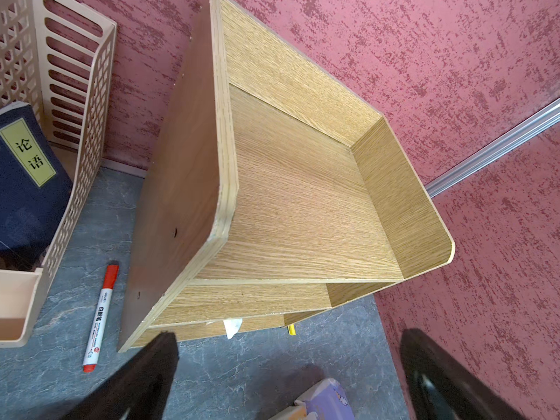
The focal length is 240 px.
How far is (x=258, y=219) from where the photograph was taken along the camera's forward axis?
232mm

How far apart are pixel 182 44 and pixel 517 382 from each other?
3.141ft

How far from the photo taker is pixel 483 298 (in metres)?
0.615

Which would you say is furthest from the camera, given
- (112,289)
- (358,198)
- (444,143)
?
(444,143)

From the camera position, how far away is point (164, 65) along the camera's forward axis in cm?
39.6

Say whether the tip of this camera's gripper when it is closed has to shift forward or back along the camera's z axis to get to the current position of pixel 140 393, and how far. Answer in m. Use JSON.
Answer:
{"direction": "back", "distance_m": 0.020}

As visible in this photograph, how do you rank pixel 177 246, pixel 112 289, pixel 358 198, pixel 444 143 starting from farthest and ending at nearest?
pixel 444 143, pixel 112 289, pixel 358 198, pixel 177 246

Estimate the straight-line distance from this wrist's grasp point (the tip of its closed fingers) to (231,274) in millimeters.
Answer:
100

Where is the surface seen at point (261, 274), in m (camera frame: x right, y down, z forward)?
(-0.015, 0.051, 0.203)

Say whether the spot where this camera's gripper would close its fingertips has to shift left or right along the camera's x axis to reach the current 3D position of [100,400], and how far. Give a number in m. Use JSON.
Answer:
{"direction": "left", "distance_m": 0.051}

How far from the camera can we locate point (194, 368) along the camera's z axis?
0.422 m

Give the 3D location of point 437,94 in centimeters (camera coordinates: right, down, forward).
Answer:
(34.2, -23.3, 49.3)

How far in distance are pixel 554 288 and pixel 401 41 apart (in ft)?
2.035

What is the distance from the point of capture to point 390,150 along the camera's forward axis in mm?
390

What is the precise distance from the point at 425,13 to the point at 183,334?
2.114 ft

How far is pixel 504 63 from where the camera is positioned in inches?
17.77

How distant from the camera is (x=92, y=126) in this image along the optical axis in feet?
1.169

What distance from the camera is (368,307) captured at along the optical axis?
2.517 feet

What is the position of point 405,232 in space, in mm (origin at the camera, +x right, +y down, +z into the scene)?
(190, 31, 349)

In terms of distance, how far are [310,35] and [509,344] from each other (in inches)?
31.16

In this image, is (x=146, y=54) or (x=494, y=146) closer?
(x=146, y=54)

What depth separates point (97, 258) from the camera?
0.421 metres

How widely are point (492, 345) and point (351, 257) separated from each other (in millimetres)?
603

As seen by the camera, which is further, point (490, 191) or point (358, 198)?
point (490, 191)

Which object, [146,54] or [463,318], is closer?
[146,54]

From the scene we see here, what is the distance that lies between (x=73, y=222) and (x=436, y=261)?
1.876ft

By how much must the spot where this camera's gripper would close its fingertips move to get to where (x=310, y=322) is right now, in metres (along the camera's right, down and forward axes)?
(0.076, 0.222, 0.511)
